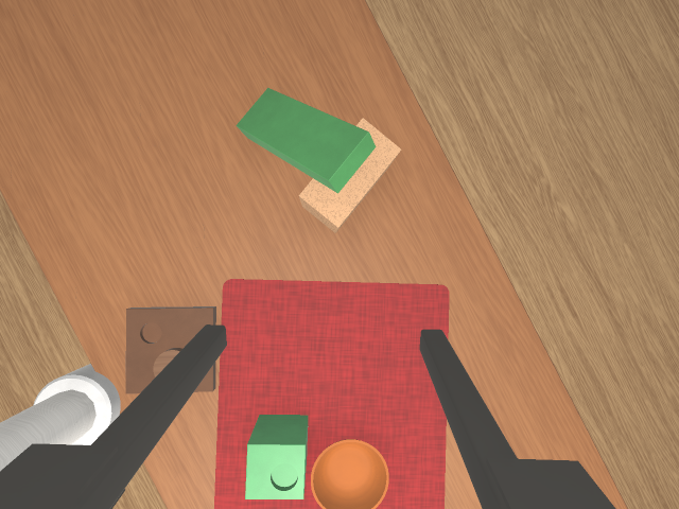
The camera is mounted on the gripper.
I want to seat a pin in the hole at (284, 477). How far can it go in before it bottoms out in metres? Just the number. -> 0.006
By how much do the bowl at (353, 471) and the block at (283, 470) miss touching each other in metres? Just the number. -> 0.007
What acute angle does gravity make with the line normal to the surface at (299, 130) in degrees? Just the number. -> 33
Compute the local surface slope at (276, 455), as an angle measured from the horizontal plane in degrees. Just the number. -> 0
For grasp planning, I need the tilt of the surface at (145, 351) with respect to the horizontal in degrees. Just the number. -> 0
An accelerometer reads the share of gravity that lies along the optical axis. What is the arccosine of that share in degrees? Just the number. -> 3
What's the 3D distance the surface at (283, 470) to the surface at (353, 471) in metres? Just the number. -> 0.108
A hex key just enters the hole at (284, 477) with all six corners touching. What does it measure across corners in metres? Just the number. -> 0.029
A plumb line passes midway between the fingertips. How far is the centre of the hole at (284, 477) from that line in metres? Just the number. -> 0.202
